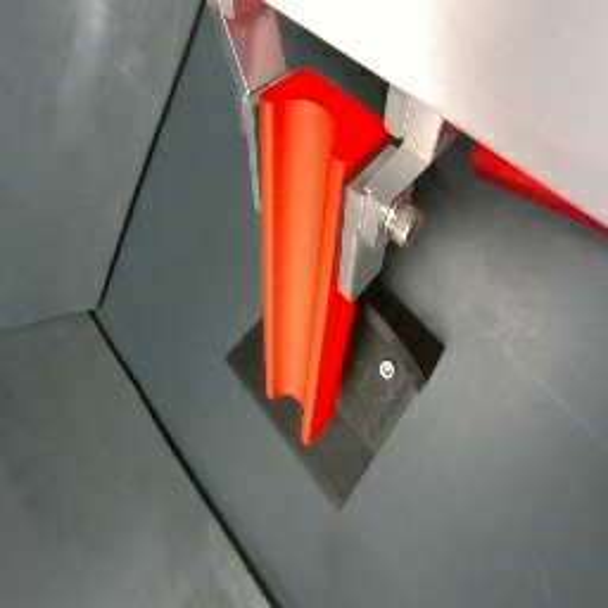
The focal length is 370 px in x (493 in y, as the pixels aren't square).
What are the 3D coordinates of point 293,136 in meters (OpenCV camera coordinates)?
(-0.001, -0.046, 0.135)

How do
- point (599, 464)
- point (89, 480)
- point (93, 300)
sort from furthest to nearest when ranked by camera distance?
point (93, 300) → point (89, 480) → point (599, 464)

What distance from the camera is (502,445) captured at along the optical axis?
0.773 ft

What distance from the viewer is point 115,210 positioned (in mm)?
370

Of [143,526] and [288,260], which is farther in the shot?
[143,526]

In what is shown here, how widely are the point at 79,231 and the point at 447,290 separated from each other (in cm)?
34.8

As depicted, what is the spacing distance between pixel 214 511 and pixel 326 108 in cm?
32.0

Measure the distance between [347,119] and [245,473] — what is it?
0.276 meters

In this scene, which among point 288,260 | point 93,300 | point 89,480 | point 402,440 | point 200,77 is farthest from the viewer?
point 93,300

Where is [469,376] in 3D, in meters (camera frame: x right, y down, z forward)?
(0.113, 0.036, 0.243)

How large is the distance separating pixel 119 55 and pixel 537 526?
0.414m

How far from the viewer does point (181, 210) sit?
1.143ft

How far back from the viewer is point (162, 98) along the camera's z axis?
33.6 centimetres

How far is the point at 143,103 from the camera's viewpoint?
13.23 inches

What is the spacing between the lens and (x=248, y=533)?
34.0 cm

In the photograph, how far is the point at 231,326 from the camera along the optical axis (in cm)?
33.1

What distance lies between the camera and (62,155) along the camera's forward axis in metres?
0.344

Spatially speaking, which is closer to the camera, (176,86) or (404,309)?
(404,309)

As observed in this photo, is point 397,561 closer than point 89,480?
Yes

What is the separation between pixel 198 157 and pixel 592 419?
0.324 metres

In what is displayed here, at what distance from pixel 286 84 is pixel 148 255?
0.284 metres

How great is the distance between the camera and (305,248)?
0.529ft

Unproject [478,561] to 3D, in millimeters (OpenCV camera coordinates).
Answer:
(122, 130, 247)
